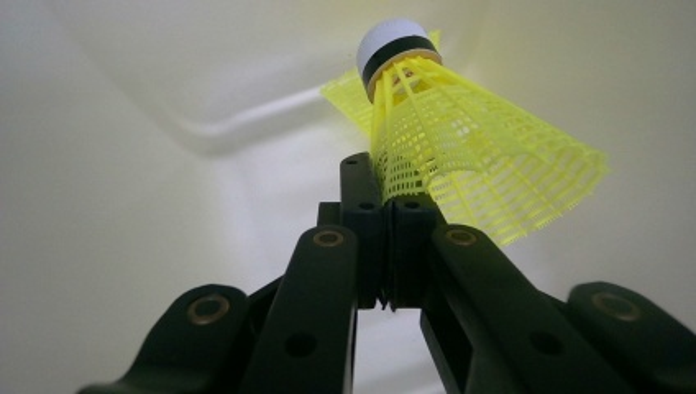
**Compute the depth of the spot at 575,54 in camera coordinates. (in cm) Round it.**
22 cm.

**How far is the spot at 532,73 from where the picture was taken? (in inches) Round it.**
9 in.

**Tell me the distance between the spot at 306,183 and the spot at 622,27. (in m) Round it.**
0.22 m.

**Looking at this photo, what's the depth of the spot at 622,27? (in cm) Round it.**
22 cm.

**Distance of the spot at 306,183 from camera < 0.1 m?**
No.

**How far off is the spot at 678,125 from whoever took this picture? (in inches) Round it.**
8 in.

